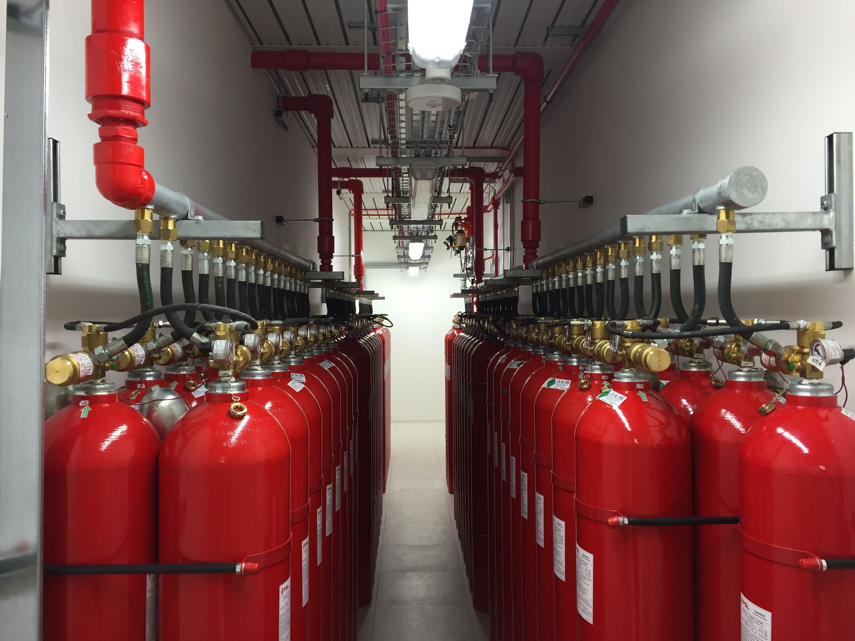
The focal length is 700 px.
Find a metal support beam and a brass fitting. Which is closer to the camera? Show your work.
Metal support beam: pixel (419, 79), depth ≈ 264.7 cm
Brass fitting: pixel (78, 361), depth ≈ 169.3 cm
Depths: 169.3 < 264.7
Closer: brass fitting
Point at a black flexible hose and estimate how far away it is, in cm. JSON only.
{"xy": [143, 305], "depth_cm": 183.8}
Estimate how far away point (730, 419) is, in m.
1.75
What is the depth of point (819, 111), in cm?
194.9
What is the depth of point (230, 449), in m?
1.67
